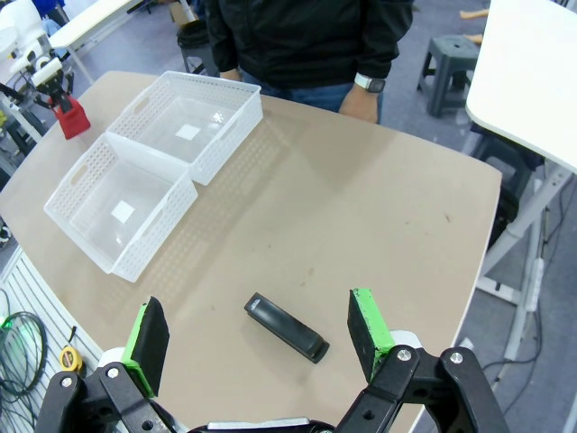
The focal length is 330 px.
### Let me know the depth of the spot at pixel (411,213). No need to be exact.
48 centimetres

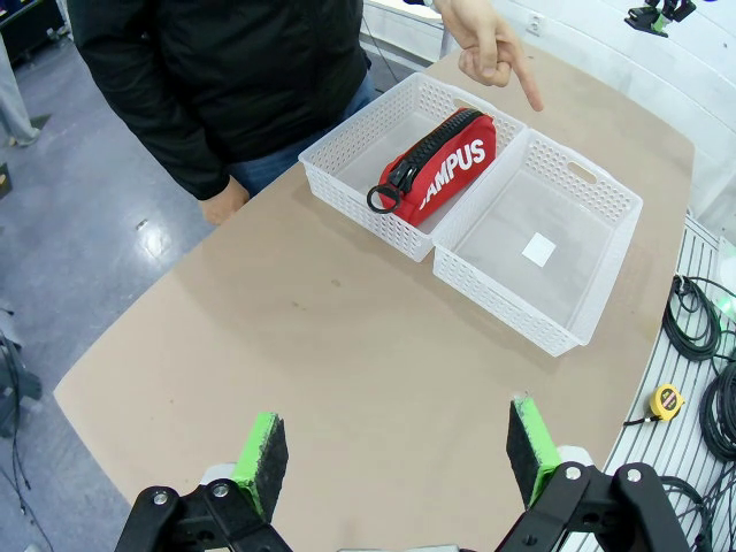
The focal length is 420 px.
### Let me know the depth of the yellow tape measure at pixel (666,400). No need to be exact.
55 centimetres

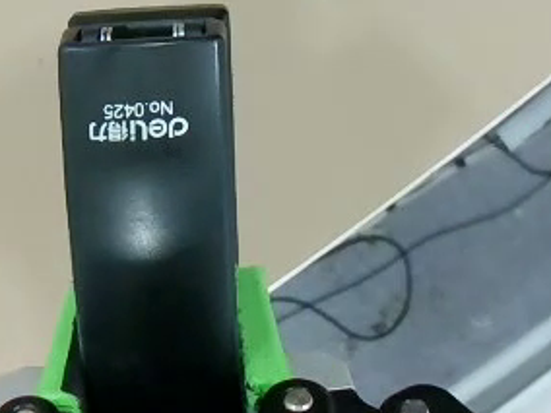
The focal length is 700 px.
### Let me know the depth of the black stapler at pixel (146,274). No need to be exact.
11 centimetres

